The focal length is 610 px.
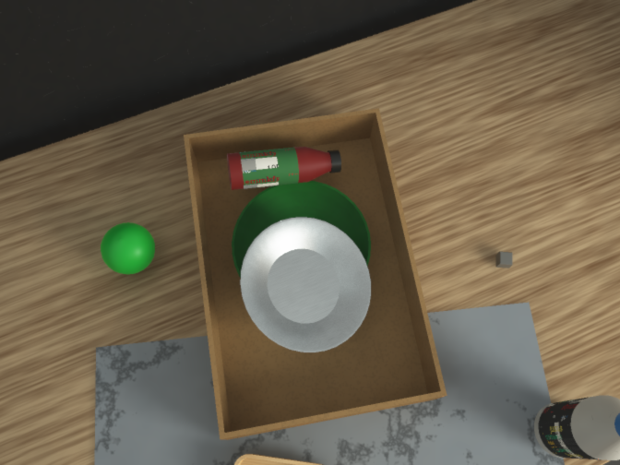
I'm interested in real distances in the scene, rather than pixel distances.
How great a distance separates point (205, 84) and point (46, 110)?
9.17 inches

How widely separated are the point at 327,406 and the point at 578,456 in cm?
29.3

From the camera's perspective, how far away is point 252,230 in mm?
814

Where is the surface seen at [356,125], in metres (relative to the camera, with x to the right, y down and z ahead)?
(0.064, -0.147, 0.839)

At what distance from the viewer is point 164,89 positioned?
93.4 cm

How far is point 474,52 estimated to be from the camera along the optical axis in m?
0.94

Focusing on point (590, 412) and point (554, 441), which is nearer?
point (590, 412)

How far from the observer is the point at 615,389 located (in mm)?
773

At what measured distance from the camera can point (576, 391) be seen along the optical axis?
771 millimetres

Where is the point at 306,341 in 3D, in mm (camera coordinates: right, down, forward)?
(-4, 129, 719)

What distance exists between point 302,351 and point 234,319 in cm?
12.3

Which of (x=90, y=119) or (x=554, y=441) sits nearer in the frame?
(x=554, y=441)

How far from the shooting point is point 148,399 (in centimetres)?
76.0

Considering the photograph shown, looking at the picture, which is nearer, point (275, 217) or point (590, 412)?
point (590, 412)

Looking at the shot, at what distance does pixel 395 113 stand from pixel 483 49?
185 mm

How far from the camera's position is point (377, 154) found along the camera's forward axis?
0.84 metres

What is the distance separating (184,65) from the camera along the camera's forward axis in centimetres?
90.2

